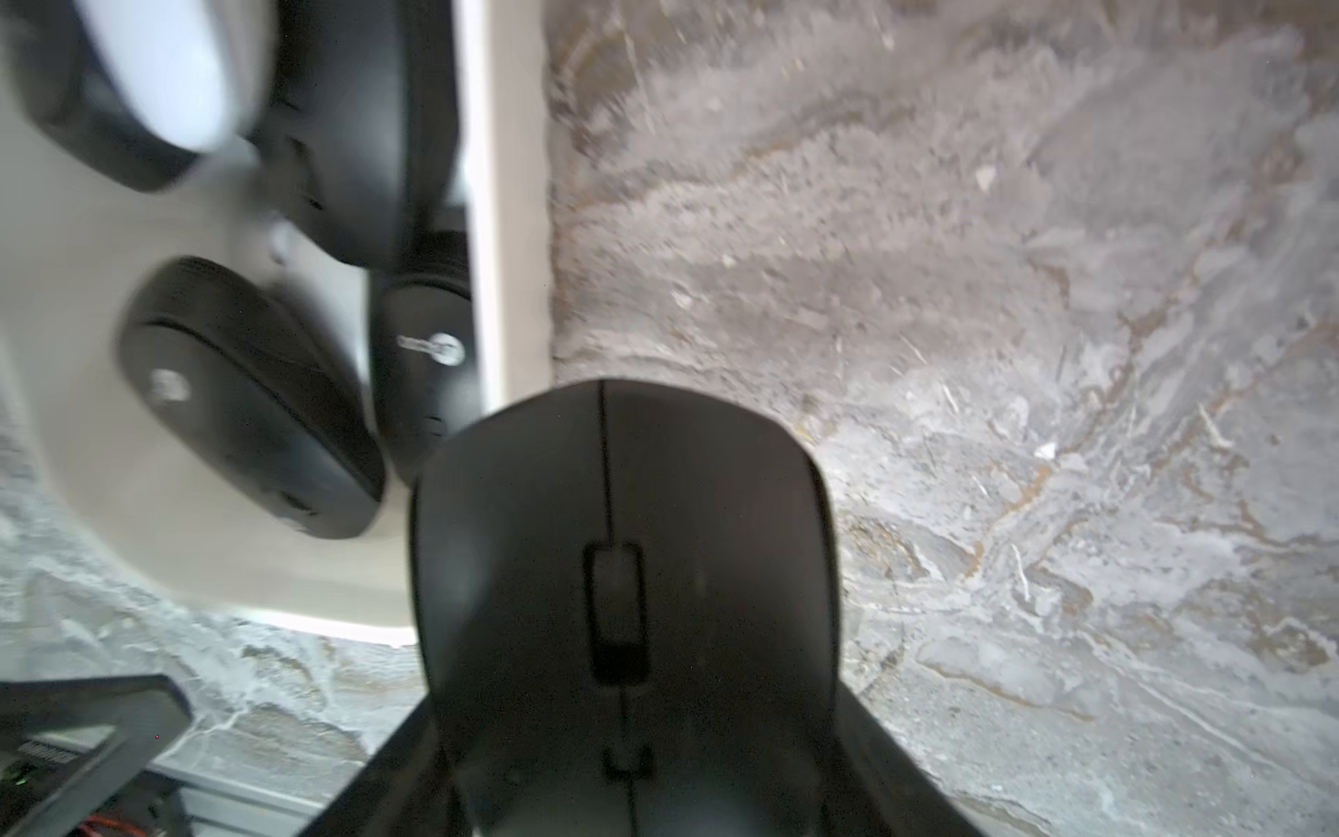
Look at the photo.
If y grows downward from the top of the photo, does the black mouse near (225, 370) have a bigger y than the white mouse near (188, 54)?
yes
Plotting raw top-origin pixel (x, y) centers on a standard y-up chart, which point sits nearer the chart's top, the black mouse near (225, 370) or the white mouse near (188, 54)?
the black mouse
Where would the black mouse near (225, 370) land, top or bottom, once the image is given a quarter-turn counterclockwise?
bottom
